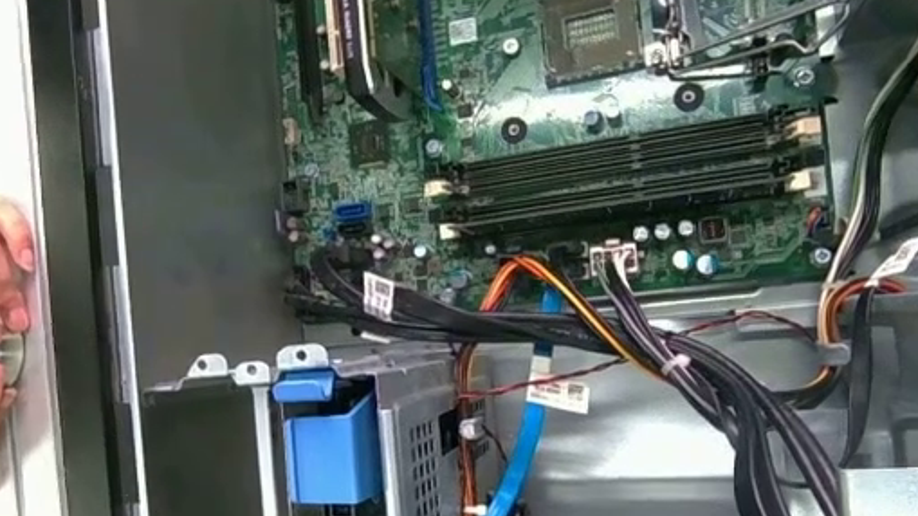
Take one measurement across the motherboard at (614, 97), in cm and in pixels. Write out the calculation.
Physical size ≈ 25.2 cm
Edge pixels: (282, 97), (830, 97)
Apparent size = 830 - 282 = 548 px
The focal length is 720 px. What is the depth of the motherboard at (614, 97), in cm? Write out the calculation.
Distance from the camera = focal length * physical size / apparent size = 720 * 25.2 / 548 = 33.1 cm
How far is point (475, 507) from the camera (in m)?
0.28
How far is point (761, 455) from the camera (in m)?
0.22
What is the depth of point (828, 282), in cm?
27.5
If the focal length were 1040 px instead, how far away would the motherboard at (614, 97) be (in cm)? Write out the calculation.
Distance from the camera = focal length * physical size / apparent size = 1040 * 25.2 / 548 = 47.8 cm
